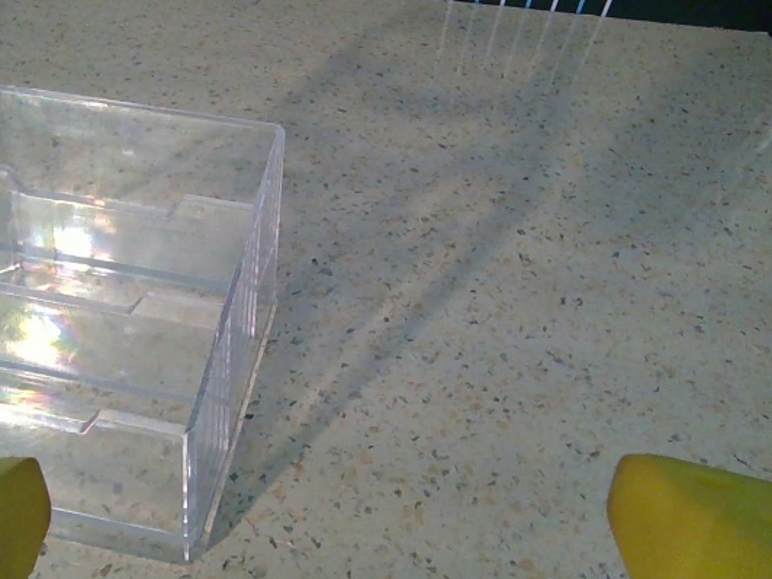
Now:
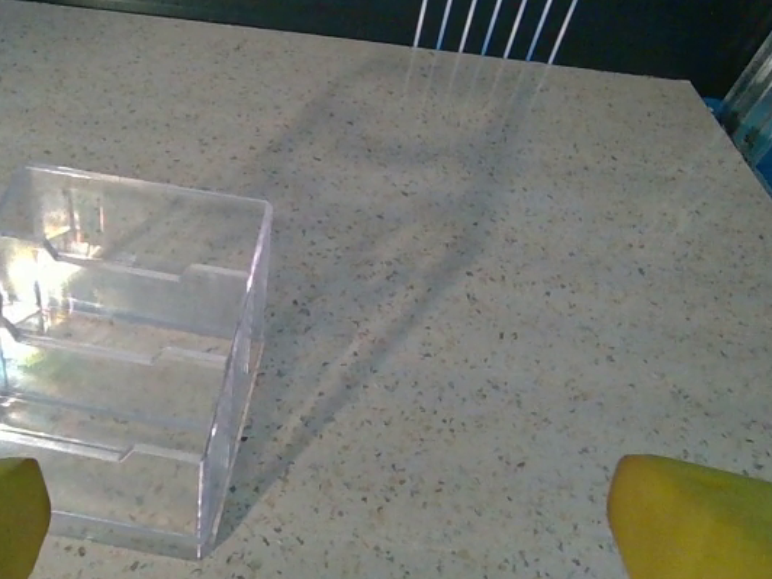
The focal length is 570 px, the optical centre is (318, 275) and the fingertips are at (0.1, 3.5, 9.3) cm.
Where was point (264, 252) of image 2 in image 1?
[274, 188]
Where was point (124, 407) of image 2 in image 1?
[106, 374]
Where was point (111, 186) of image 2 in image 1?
[93, 110]
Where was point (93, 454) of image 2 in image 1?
[51, 424]
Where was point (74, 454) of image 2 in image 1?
[33, 426]
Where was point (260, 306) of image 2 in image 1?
[270, 257]
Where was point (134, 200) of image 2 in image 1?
[121, 127]
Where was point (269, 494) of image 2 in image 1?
[278, 483]
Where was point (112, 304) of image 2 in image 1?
[95, 250]
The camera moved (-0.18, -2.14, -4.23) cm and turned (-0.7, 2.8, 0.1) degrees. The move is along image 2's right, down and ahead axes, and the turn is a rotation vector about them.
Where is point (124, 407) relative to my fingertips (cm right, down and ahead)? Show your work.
Match in image 1: (106, 374)
Lens distortion: small
Corrected for the turn = (106, 374) rotated by (0.7, -2.8, -0.1) degrees = (74, 369)
Disparity in x = 74 - 124 = -50 px
Pixels from centre = 74 - 318 = -244 px
Depth = (focal length * move right - pixels from centre * move ahead) / disparity = (570 * (-0.18) - (-244) * (-4.23)) / (-50) = (-102.6 - 1032.12) / (-50) = -1134.72 / (-50) = 22.7 cm
Right of the camera = (x - centre x) * depth / focal length = (124 - 318) * 22.7 / 570 = -7.7 cm
Down from the camera = (y - centre y) * depth / focal length = (407 - 275) * 22.7 / 570 = 5.3 cm
Offset = (right, down, depth) - fingertips = (-7.7, 5.3, 22.7) - (0.1, 3.5, 9.3) = (-7.8, 1.8, 13.4) cm
If I closed now, would that point be between the fingertips? no
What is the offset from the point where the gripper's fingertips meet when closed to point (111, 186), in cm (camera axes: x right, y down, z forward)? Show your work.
Match in image 1: (93, 110)
Lens distortion: small
Corrected for the turn = (93, 110) rotated by (0.7, -2.8, -0.1) degrees = (59, 99)
Disparity in y = 99 - 186 = -87 px
Pixels from centre = 99 - 275 = -176 px
Depth = (focal length * move down - pixels from centre * move ahead) / disparity = (570 * (-2.14) - (-176) * (-4.23)) / (-87) = (-1219.8 - 744.48) / (-87) = -1964.28 / (-87) = 22.6 cm
Right of the camera = (x - centre x) * depth / focal length = (111 - 318) * 22.6 / 570 = -8.2 cm
Down from the camera = (y - centre y) * depth / focal length = (186 - 275) * 22.6 / 570 = -3.5 cm
Offset = (right, down, depth) - fingertips = (-8.2, -3.5, 22.6) - (0.1, 3.5, 9.3) = (-8.3, -7.0, 13.3) cm
If I closed now, would that point be between the fingertips? no
